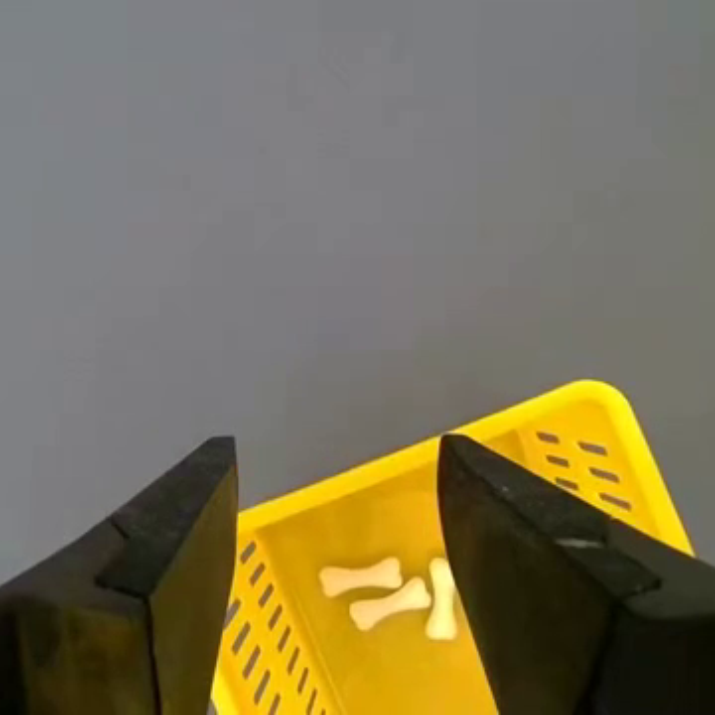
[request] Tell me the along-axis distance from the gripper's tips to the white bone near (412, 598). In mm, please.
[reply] 65
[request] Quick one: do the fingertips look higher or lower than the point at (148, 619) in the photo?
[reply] higher
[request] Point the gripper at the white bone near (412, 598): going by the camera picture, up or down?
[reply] down
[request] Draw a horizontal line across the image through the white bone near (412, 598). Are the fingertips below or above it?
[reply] above
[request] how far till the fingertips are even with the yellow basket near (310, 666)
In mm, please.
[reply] 61
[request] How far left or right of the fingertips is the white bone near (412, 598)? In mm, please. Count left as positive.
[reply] -29
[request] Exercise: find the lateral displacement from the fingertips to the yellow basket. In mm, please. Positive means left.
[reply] 3
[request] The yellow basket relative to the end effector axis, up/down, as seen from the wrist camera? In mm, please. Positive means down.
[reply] 108
